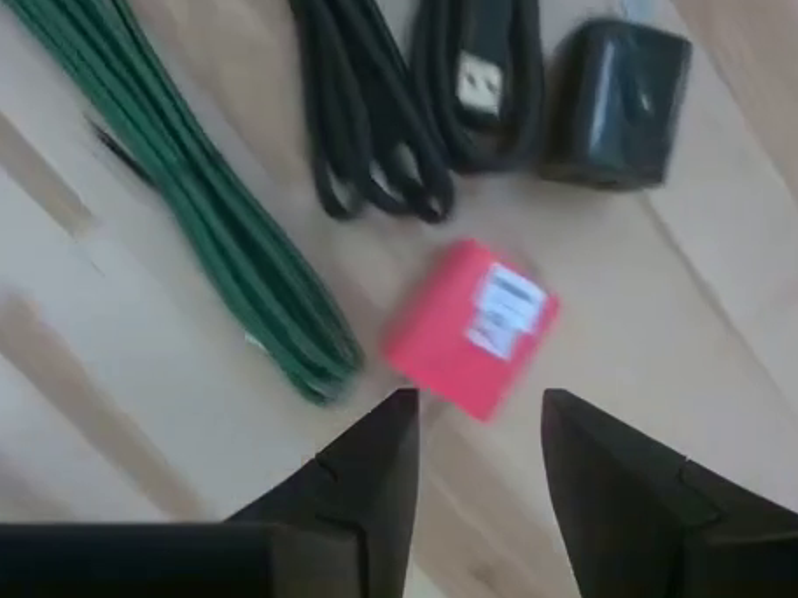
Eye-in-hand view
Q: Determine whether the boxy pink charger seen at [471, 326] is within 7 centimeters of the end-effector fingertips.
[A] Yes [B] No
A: [A]
